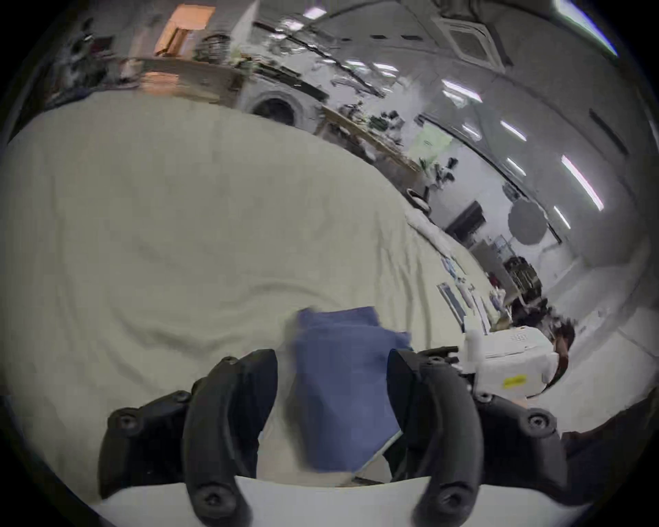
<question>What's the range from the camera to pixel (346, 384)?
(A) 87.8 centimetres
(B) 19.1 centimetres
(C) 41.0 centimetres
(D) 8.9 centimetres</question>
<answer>(B)</answer>
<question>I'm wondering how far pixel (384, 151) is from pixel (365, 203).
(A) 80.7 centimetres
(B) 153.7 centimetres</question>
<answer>(B)</answer>
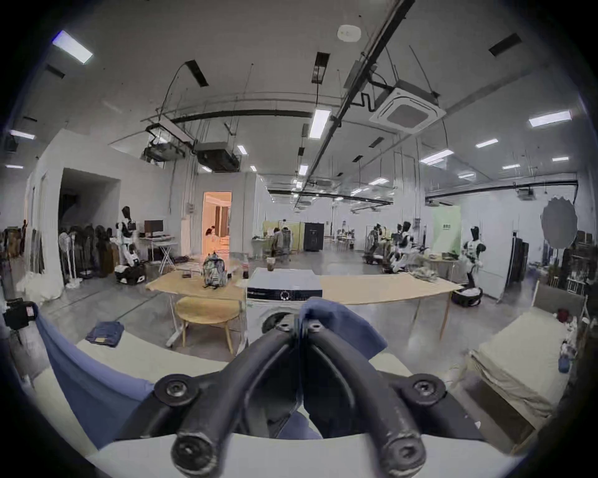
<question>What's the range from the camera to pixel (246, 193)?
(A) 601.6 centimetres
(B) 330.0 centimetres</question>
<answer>(A)</answer>
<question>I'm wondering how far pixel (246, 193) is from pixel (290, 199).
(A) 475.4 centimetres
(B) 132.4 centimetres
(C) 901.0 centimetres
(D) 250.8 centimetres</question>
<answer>(D)</answer>
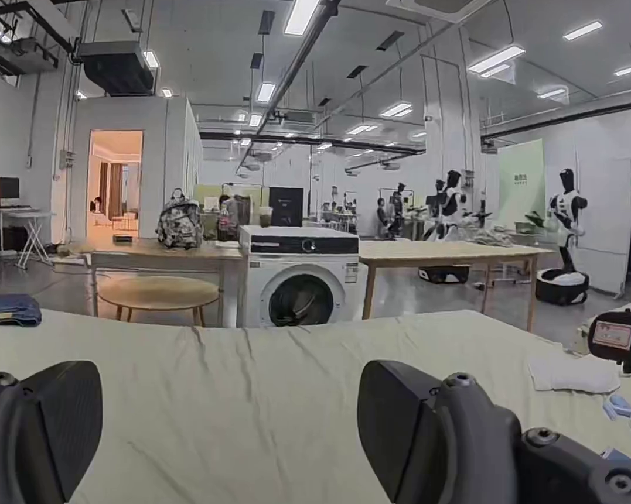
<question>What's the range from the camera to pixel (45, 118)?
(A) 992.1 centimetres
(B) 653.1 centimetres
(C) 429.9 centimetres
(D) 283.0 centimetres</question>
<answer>(C)</answer>
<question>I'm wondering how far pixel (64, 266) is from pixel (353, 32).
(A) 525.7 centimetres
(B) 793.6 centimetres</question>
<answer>(B)</answer>
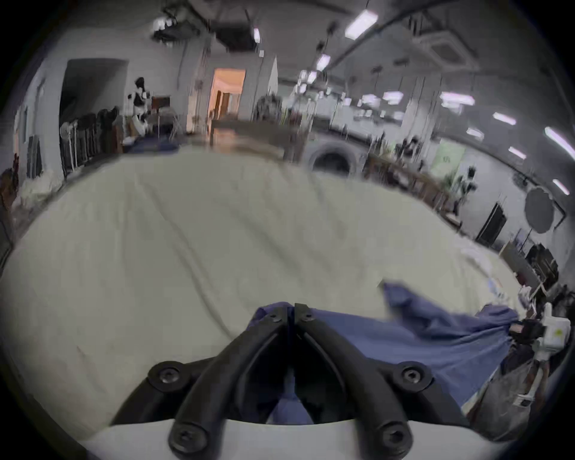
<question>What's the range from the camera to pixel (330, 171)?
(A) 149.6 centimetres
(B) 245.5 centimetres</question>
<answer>(A)</answer>
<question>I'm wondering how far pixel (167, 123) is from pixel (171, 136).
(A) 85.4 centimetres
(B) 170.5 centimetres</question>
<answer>(A)</answer>
